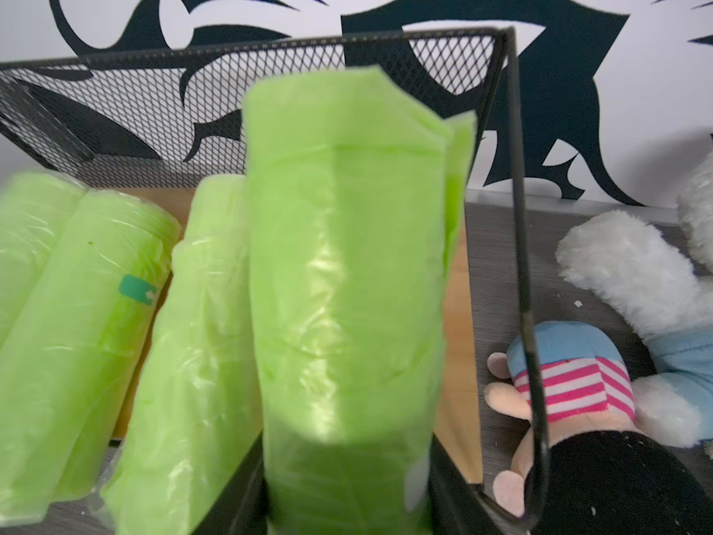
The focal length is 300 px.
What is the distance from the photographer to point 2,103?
410 millimetres

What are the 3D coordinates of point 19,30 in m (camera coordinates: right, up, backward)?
(-0.385, 0.252, -0.337)

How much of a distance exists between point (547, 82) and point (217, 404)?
0.361 m

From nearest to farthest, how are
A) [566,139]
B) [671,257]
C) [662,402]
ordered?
[662,402] < [671,257] < [566,139]

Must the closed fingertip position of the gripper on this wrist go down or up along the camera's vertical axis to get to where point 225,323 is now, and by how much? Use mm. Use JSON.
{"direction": "up", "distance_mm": 30}

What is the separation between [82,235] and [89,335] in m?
0.051

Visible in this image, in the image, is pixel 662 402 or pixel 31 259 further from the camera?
pixel 662 402

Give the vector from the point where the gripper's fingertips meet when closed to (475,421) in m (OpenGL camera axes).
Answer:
(0.056, -0.015, -0.045)

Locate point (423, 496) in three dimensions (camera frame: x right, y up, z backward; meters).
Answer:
(0.015, -0.049, -0.068)

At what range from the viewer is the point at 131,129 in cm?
43.3

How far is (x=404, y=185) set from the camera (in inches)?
2.45

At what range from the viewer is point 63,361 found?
0.402 ft

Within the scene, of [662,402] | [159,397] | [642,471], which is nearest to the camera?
[159,397]

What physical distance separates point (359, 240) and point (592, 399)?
259 millimetres

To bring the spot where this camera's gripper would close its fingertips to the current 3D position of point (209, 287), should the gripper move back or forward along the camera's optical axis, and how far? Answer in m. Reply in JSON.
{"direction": "forward", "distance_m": 0.030}

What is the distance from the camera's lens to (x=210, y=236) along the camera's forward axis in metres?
0.134

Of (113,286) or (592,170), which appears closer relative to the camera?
(113,286)

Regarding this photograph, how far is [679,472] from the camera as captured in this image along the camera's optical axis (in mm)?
191

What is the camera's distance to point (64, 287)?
136 millimetres

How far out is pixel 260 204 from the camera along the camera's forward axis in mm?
65

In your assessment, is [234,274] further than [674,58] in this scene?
No

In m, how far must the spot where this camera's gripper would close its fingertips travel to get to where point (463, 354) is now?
0.079

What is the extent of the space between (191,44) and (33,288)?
29.0cm

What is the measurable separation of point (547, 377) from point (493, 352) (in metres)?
0.070

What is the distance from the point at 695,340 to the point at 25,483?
1.389 feet

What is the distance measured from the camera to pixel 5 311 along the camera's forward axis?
0.447ft

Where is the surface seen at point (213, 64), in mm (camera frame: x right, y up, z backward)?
(-159, 209, -330)
